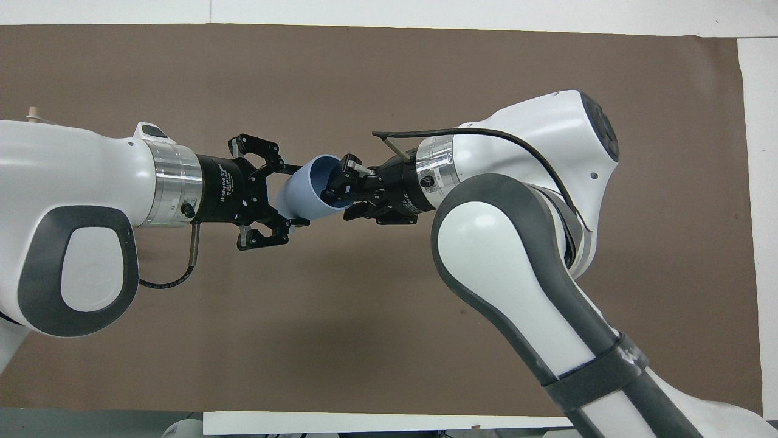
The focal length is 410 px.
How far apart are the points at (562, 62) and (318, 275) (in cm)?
68.4
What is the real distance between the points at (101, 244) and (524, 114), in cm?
37.5
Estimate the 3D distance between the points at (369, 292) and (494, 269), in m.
0.572
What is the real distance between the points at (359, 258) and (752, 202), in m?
0.818
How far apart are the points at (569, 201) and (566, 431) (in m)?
0.765
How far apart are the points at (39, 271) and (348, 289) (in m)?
0.570
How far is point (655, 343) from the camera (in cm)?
83.7
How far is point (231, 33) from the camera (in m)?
0.883
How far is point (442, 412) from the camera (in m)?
0.816
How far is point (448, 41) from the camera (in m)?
0.883
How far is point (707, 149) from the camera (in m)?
0.875
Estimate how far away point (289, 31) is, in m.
0.883
